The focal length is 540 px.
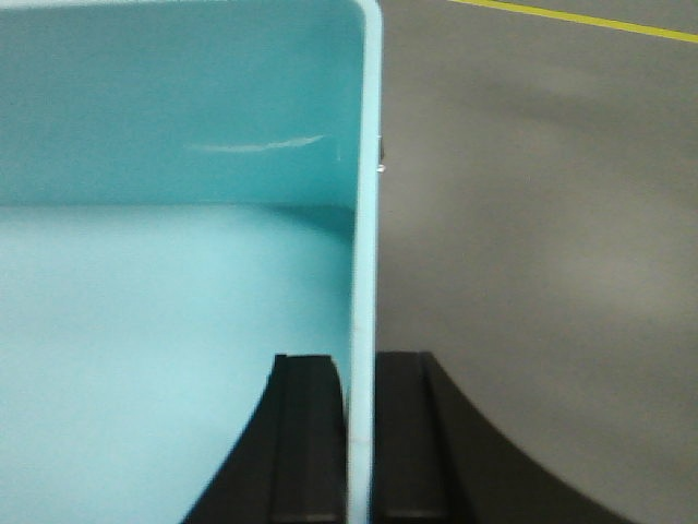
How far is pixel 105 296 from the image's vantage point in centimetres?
22.3

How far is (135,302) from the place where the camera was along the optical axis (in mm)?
222

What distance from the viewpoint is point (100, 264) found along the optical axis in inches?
8.99

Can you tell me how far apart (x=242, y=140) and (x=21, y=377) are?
13.1 cm

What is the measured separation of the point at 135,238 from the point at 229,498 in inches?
7.13

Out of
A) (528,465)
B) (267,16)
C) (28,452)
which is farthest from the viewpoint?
(28,452)

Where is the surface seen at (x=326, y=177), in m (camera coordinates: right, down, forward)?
(-0.009, -0.028, 0.228)

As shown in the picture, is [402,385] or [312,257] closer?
[402,385]

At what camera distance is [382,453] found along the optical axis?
0.090 metres

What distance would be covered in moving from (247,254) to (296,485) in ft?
0.528

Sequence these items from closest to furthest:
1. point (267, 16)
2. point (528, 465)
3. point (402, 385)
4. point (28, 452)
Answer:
point (528, 465)
point (402, 385)
point (267, 16)
point (28, 452)

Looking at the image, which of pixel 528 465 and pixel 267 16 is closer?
pixel 528 465

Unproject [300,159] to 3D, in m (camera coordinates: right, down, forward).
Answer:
(-0.019, -0.033, 0.214)

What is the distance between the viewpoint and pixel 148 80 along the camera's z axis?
18.1 centimetres

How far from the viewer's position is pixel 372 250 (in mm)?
121

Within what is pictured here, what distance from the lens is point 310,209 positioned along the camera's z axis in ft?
0.807

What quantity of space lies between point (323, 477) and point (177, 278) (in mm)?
160

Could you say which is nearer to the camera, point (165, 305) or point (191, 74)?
point (191, 74)

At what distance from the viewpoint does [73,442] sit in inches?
8.32

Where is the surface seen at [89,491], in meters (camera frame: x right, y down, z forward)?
(-0.097, 0.093, 0.203)

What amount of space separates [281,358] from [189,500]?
4.91 inches

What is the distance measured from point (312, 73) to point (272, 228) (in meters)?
0.086

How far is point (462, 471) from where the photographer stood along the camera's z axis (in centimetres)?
7.7
